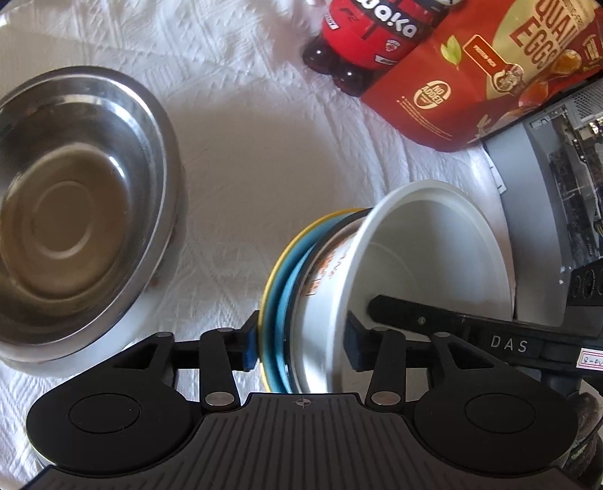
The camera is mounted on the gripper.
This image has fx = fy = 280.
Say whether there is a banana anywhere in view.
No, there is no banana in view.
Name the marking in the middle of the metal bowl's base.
Concentric circles
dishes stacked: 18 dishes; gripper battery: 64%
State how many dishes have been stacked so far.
18 dishes
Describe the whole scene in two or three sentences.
A black gripper is closed around or reaching over a group of nested bowls or dishes, with a large white one in front, on a table with a white textured covering. A shiny metal bowl sits to the left, and a red package and a dark bottle with a red label are at the top. Some grey equipment is visible at the right edge.
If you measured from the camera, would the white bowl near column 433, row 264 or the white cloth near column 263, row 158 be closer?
the white bowl
